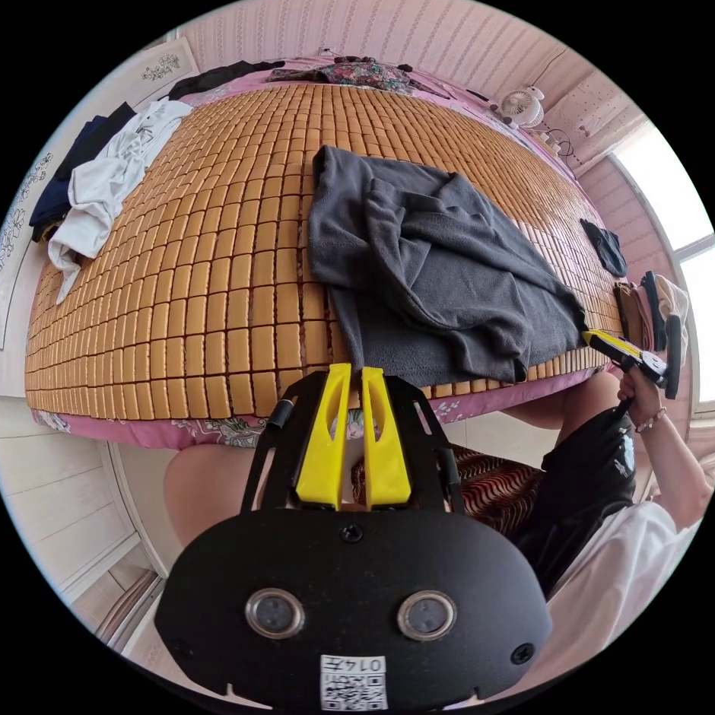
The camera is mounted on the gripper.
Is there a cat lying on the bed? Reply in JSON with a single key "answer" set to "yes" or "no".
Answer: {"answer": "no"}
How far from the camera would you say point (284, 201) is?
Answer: About 7.4 inches.
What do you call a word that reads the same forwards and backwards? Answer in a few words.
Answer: A palindrome
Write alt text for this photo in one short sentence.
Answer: A fisheye view of a person using yellow-tipped grippers to handle dark grey cloth on a tiled mat over a bed.
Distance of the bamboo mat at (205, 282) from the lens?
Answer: Roughly 6.6 inches from the viewpoint.
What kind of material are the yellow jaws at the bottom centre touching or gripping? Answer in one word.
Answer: Fabric
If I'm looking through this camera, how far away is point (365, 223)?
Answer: Point (365, 223) sits about 7.3 inches away.
